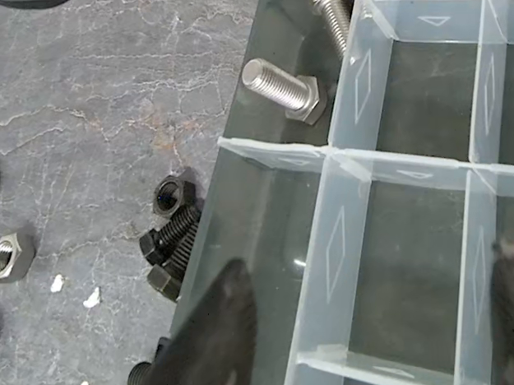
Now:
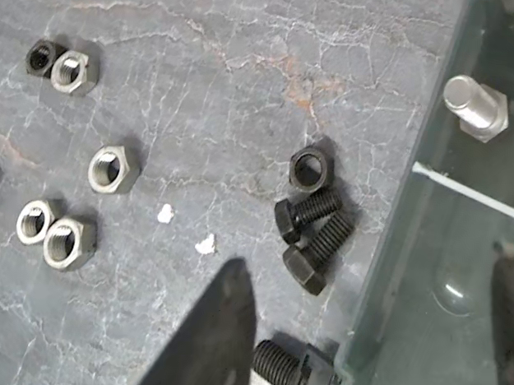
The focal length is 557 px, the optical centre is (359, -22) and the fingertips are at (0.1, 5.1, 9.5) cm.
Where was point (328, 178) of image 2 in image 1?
[187, 199]
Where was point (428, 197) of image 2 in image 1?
[267, 187]
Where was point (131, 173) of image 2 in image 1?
[25, 255]
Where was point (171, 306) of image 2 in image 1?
[65, 366]
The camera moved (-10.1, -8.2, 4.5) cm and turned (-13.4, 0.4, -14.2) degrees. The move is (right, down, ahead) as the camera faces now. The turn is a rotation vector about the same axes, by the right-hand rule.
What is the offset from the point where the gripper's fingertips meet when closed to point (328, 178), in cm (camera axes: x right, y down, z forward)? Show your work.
Match in image 1: (187, 199)
Lens distortion: small
Corrected for the turn = (187, 199) rotated by (13.4, -0.4, 14.2) degrees = (161, 14)
Shift in x = 161 - 328 = -167 px
Pixels from centre = 161 - 359 = -198 px
Depth = (focal length * move right - pixels from centre * move ahead) / shift = (557 * (-10.1) - (-198) * 4.5) / (-167) = (-5625.7 - (-891)) / (-167) = -4734.7 / (-167) = 28.4 cm
Right of the camera: about -1.6 cm
Down from the camera: about 9.5 cm
Offset = (right, down, depth) - fingertips = (-1.6, 9.5, 28.4) - (0.1, 5.1, 9.5) = (-1.7, 4.4, 18.9) cm
Is that point where the fingertips would close? no
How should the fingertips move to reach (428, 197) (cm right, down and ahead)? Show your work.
Match in image 1: (267, 187)
Lens distortion: small
Corrected for the turn = (267, 187) rotated by (13.4, -0.4, 14.2) degrees = (237, 22)
Shift in x = 237 - 428 = -191 px
Pixels from centre = 237 - 359 = -122 px
Depth = (focal length * move right - pixels from centre * move ahead) / shift = (557 * (-10.1) - (-122) * 4.5) / (-191) = (-5625.7 - (-549)) / (-191) = -5076.7 / (-191) = 26.6 cm
Right of the camera: about 3.3 cm
Down from the camera: about 9.7 cm
Offset = (right, down, depth) - fingertips = (3.3, 9.7, 26.6) - (0.1, 5.1, 9.5) = (3.2, 4.6, 17.1) cm
Is that point where the fingertips would close? no
